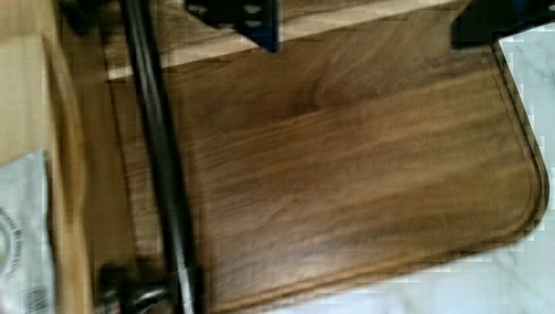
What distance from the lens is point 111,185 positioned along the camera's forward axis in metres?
0.311

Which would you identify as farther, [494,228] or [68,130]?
[494,228]

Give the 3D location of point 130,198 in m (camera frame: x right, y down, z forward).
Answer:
(-0.130, 0.039, 0.344)

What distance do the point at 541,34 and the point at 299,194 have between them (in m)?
0.274

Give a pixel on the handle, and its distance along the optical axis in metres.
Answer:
[160, 170], 0.279 metres

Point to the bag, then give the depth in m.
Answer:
[22,229], 0.299 m

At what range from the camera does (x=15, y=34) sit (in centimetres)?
35.7

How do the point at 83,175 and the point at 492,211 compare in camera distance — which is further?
the point at 492,211

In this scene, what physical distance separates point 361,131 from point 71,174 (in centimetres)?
23.1

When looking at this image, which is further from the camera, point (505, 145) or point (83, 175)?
point (505, 145)

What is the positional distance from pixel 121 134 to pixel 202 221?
0.106 meters

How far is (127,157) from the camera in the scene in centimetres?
35.1

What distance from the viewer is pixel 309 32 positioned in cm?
38.0

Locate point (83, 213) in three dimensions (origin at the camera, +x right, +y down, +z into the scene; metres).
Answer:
(-0.124, 0.038, 0.250)

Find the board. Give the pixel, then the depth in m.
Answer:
[354, 177], 0.350 m

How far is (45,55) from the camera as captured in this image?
26.7 cm

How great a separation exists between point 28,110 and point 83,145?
0.113m

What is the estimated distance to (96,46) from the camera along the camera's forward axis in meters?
0.352

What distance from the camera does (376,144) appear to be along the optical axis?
1.171 feet

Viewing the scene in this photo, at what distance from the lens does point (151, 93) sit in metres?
0.292
